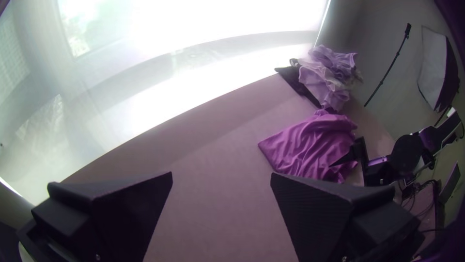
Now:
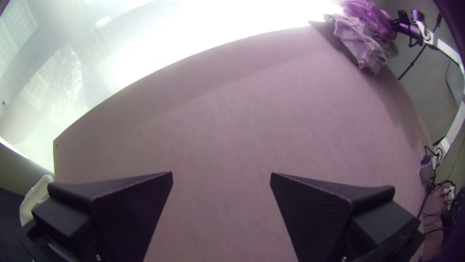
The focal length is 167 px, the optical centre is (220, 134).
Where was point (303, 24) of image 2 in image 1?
[270, 73]
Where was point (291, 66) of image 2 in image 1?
[258, 121]
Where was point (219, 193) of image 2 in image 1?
[204, 235]
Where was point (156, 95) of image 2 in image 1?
[146, 157]
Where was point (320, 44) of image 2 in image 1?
[285, 92]
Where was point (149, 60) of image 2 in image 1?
[135, 118]
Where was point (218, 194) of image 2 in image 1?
[204, 236]
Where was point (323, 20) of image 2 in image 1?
[289, 64]
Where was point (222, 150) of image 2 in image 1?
[203, 202]
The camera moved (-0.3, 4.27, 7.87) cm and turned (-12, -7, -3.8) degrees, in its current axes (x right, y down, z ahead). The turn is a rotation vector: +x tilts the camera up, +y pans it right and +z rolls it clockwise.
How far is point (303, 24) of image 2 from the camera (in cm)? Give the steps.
In image 1: (270, 73)
Lens distortion: too large to triangulate
Estimated depth ≈ 44.6 cm
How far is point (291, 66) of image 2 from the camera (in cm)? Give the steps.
In image 1: (258, 121)
Lens distortion: too large to triangulate
Estimated depth ≈ 35.0 cm
